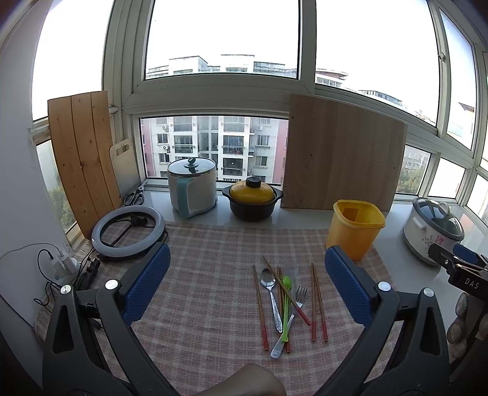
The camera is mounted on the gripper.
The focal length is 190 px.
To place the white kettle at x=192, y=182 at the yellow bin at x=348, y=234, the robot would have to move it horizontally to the right in the image.
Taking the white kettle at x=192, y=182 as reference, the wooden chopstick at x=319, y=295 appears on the right side in the photo.
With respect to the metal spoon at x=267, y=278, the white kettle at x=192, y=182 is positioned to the left in the frame.
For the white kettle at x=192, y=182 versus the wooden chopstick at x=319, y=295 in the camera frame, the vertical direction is up.
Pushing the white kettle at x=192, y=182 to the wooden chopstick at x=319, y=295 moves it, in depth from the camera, closer
